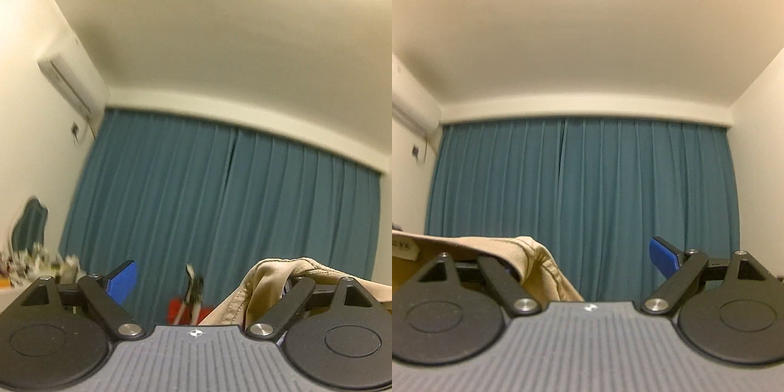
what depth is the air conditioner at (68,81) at Approximately 4.8 feet.
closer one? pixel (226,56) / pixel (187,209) pixel (226,56)
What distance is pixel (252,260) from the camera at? About 5.8 feet from the camera.
